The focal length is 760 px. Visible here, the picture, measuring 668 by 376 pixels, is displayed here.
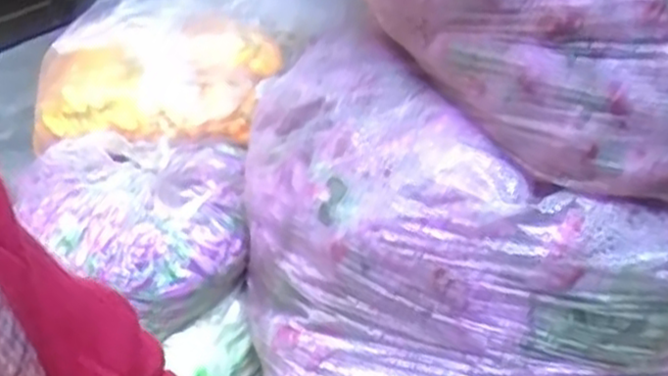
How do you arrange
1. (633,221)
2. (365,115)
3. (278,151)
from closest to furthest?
(633,221)
(365,115)
(278,151)

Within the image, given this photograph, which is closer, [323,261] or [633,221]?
[633,221]

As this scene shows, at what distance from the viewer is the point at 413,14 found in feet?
1.793

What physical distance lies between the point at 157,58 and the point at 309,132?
0.283 meters

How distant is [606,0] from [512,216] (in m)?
0.149

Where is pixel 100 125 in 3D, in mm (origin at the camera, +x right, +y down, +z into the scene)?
(-258, -69, 833)

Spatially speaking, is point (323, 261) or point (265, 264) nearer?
point (323, 261)

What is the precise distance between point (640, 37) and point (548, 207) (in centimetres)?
12.3

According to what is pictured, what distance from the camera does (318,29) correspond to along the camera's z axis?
0.886 m

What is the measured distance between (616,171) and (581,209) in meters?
0.036

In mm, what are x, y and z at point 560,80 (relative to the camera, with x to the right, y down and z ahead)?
(143, -68, 483)

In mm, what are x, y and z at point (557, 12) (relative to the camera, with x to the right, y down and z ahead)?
(135, -106, 462)

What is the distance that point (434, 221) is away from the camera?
538 millimetres

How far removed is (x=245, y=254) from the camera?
762 millimetres

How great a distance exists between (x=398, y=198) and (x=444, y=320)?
0.099 meters

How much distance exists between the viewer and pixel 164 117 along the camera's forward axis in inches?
32.16

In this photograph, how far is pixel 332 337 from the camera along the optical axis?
0.629 m

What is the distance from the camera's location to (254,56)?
2.845 ft

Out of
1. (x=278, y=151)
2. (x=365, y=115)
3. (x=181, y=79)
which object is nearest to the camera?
(x=365, y=115)

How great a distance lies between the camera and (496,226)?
20.50 inches

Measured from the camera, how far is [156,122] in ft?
2.698

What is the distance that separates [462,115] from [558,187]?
0.295ft

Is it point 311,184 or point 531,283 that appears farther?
point 311,184
